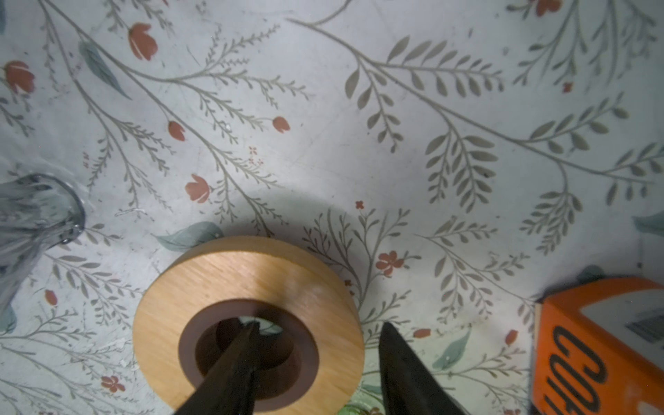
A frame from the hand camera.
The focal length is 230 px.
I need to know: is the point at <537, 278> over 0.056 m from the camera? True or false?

true

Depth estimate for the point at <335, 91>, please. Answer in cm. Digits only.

9.3

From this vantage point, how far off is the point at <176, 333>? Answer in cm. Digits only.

9.7

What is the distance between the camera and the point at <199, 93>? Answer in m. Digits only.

0.094

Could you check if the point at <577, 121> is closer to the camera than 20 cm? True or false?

true

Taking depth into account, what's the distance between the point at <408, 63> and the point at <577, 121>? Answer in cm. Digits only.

7.5

